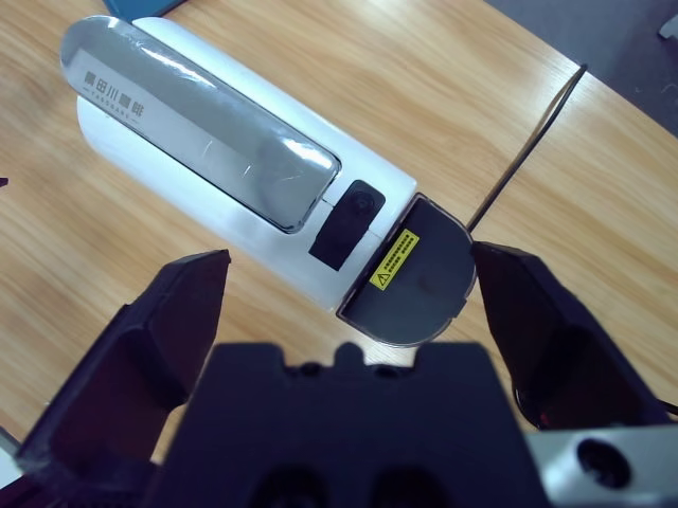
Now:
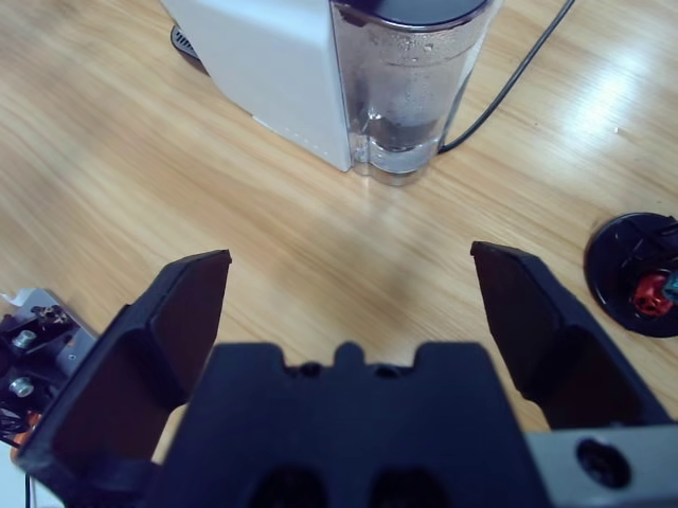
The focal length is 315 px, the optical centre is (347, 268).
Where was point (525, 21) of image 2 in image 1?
[495, 152]
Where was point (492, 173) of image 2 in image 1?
hidden
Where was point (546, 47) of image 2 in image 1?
[512, 182]
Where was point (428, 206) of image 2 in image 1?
hidden
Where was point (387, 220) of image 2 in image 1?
[370, 342]
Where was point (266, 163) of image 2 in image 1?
[268, 288]
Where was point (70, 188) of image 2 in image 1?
[88, 305]
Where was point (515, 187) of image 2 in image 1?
[470, 316]
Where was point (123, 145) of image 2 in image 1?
[132, 264]
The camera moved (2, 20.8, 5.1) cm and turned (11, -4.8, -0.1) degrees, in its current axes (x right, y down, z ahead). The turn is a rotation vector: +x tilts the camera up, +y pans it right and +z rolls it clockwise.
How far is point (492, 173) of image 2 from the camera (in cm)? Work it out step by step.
In image 1: hidden, so can't triangulate
Depth ≈ 30.7 cm
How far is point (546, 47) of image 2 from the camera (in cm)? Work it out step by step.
In image 1: (512, 182)
Lens distortion: small
Corrected for the turn = (512, 182) rotated by (-11, 4.8, 0.1) degrees = (541, 242)
Shift in y = 242 − 47 = 195 px
Pixels from centre = 242 − 268 = -26 px
Depth = (focal length × move down − pixels from centre × move ahead) ÷ shift = (315 × 20.8 − (-26) × 5.1) ÷ 195 = (6552 − (-132.6)) ÷ 195 = 6684.6 ÷ 195 = 34.3 cm
